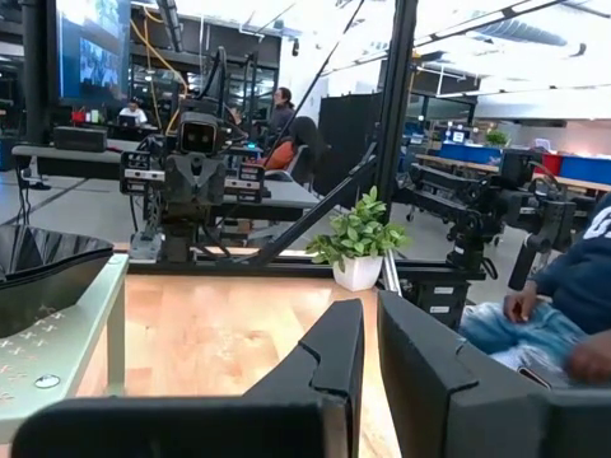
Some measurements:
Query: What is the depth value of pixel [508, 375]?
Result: 0.06 m
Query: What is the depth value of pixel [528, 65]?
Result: 4.47 m
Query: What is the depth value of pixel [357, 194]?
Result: 0.81 m
